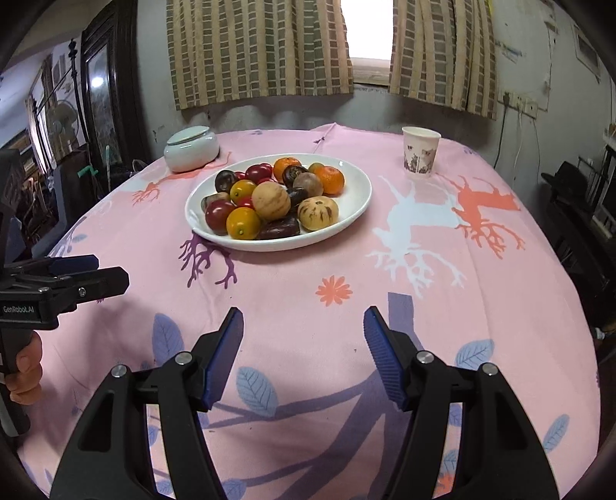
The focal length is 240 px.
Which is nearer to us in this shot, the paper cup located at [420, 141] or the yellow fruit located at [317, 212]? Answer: The yellow fruit, I think.
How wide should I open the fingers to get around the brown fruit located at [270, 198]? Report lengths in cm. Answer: That'd be about 3.7 centimeters.
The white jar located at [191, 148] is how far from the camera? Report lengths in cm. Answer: 44.4 centimeters.
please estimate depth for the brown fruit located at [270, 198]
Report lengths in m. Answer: The camera is 0.228 meters from the brown fruit located at [270, 198].
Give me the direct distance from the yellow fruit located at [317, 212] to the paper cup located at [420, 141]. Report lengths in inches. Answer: My estimate is 9.5 inches.
